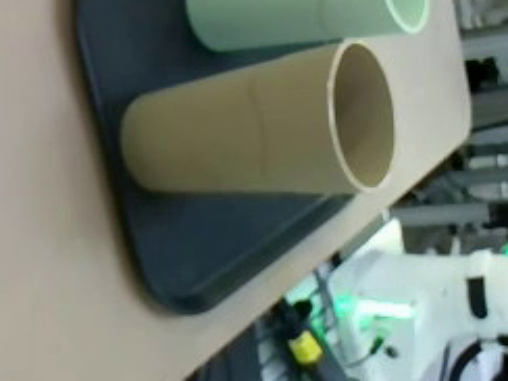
In reality, the tan cup located at (298, 121) is 2.8 inches wide.
From the viewpoint of this photo, the tan cup located at (298, 121) is 15.5 inches away.
The estimate for the length of the tan cup located at (298, 121) is 6.5 inches.
